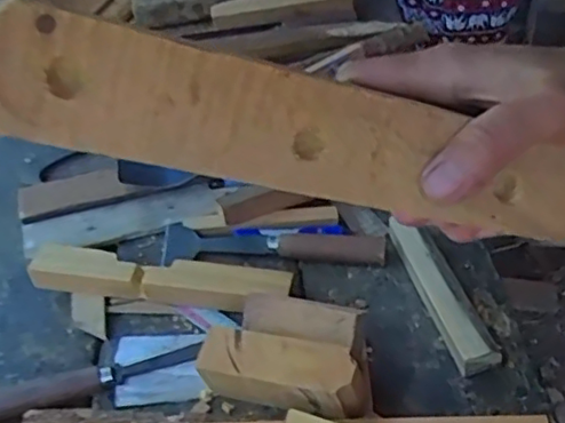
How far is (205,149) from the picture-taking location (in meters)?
0.24

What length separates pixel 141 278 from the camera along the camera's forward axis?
2.457 ft

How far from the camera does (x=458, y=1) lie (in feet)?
3.60

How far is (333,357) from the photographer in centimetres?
59.6

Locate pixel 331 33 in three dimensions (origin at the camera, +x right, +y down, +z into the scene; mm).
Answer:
(77, -276, 1092)

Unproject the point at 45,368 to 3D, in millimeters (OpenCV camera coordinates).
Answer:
(-250, 166, 720)

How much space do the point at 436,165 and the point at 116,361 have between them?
524 mm

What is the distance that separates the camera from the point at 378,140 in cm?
25.7

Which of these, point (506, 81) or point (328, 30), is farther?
point (328, 30)

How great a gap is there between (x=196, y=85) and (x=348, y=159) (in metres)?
0.06

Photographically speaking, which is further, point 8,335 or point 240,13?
point 240,13

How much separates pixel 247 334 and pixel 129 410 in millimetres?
140

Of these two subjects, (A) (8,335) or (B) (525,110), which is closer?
(B) (525,110)

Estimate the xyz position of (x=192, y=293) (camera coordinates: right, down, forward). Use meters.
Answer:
(-0.096, 0.089, 0.735)

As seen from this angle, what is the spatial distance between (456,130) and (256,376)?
1.275 ft

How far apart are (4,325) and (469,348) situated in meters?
0.51

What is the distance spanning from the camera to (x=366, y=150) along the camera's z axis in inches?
10.15

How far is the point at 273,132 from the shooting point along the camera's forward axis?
245 millimetres

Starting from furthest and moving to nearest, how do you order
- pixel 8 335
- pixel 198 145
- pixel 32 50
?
pixel 8 335 → pixel 198 145 → pixel 32 50

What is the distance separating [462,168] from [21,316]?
2.132 ft

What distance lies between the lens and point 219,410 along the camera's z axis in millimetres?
657

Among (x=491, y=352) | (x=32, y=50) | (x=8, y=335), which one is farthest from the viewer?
(x=8, y=335)

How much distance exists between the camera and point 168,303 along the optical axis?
0.74 metres
